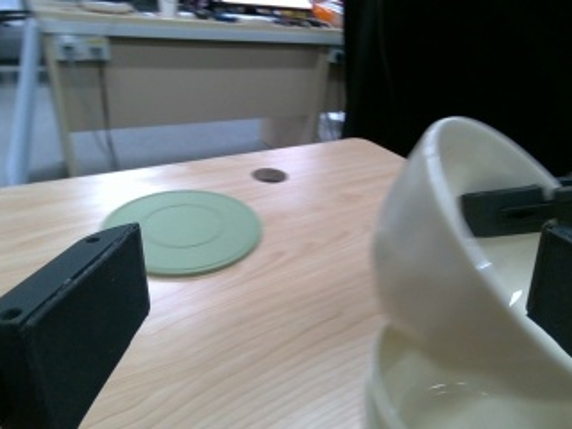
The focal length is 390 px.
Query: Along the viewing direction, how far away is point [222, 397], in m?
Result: Estimated at 0.248 m.
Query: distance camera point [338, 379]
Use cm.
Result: Its depth is about 26.6 cm.
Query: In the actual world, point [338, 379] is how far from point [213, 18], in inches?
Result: Looks like 60.1 in.
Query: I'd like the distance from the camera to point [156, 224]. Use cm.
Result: 40.6 cm from the camera.
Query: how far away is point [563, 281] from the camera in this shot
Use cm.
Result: Depth: 7.9 cm.
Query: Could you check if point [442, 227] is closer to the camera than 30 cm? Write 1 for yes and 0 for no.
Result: 1
